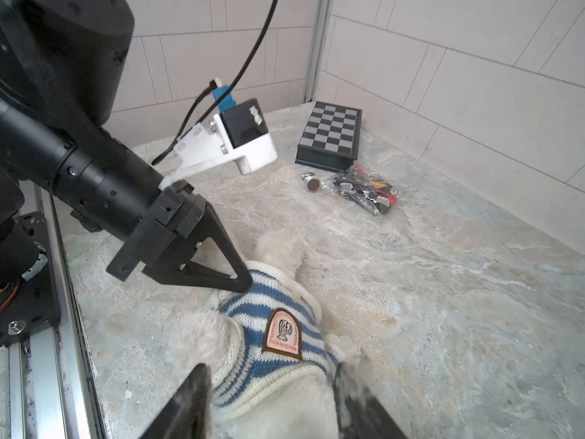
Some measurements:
Pick the farther one: the badge at (283,334) or point (330,209). Answer in a sentence.
Answer: When the badge at (283,334) and point (330,209) are compared by camera distance, the farther is point (330,209).
Check if point (129,111) is closer to camera than point (82,406). Yes or no?
Answer: no
Can you tell how far point (459,99) is from the camera? No need to be exact. Answer in a sentence.
Answer: As far as I can tell, point (459,99) is 22 inches from the camera.
Where along the depth axis is point (54,324), counting from the camera? No need to be exact. Tell me briefly.
Answer: The range from the camera to point (54,324) is 10 inches.
Straight-line distance, the badge at (283,334) to point (79,326)? No need to be exact. Answer in a sentence.
Answer: A string stretched from the badge at (283,334) to point (79,326) would measure 11 inches.
Looking at this photo, what's the depth of point (97,348)? No need to be exact. Tell me briefly.
Answer: Point (97,348) is at a depth of 10 inches.
How far do you reckon point (97,348) is from point (459,99)? No need to be exact. Answer in a sentence.
Answer: Point (459,99) lies at a distance from point (97,348) of about 29 inches.
Depth of point (79,326) from the viewer? No need to be exact. Tell me briefly.
Answer: Point (79,326) is at a depth of 11 inches.
